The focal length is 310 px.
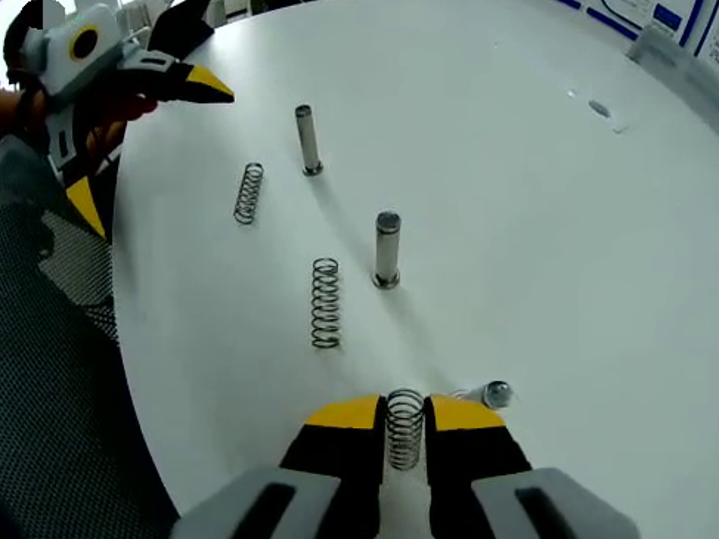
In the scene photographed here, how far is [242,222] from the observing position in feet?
0.720

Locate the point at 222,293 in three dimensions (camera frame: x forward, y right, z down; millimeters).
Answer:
(193, -92, 17)

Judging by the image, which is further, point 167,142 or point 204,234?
point 167,142

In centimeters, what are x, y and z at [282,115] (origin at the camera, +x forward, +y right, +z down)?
(28.4, -8.3, -15.3)

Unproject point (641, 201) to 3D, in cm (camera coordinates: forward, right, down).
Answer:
(21.6, 28.5, -6.6)

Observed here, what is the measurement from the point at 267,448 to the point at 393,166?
0.716 ft

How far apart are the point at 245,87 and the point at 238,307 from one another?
29.2 centimetres

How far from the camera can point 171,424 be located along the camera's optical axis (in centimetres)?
15.2

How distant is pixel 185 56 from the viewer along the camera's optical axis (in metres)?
0.436

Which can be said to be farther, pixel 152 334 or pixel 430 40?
pixel 430 40

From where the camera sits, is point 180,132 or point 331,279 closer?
point 331,279

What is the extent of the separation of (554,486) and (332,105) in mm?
333

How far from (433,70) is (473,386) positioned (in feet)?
1.182

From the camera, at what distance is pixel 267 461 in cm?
14.3

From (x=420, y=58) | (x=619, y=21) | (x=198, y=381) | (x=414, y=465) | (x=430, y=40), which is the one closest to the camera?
(x=414, y=465)

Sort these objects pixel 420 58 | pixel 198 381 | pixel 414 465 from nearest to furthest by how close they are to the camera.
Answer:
pixel 414 465
pixel 198 381
pixel 420 58

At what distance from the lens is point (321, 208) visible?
0.726 feet

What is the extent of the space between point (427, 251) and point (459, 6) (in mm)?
726

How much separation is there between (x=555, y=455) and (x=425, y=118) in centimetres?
29.7

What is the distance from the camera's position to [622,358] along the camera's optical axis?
5.94 inches

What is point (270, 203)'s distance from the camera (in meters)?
0.228

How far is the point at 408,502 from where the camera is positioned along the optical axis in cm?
12.9

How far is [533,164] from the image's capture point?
239mm
